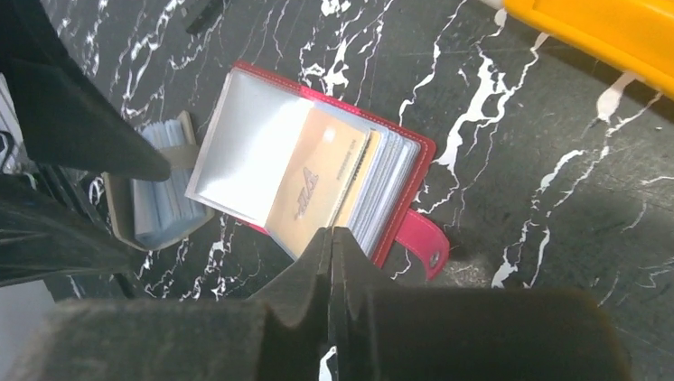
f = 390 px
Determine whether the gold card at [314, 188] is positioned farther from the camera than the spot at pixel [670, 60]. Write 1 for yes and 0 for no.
1
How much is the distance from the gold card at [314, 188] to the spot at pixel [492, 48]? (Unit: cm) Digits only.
12.6
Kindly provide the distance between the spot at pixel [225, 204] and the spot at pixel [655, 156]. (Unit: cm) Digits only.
24.1
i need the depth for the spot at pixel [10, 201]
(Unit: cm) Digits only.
14.4
